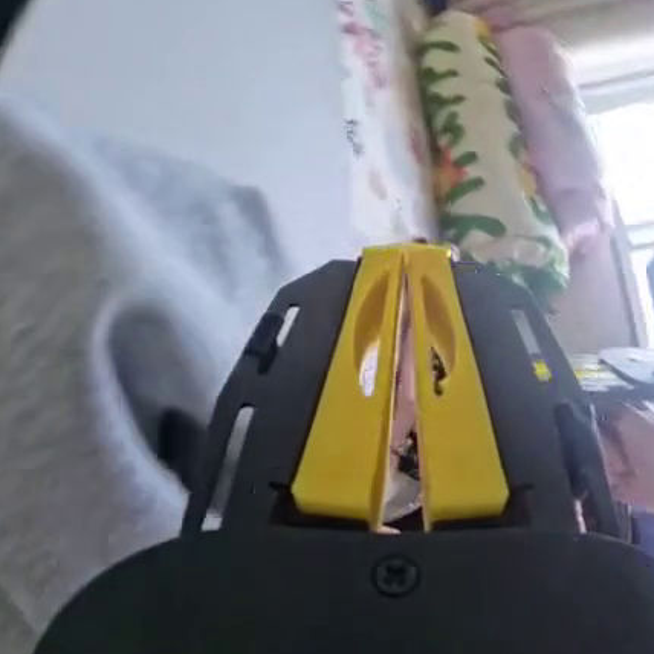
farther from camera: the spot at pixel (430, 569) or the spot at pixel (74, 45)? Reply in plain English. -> the spot at pixel (74, 45)
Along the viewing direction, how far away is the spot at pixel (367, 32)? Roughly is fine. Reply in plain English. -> The spot at pixel (367, 32) sits about 38 inches away.
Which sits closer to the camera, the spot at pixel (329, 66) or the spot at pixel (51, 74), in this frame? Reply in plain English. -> It's the spot at pixel (51, 74).
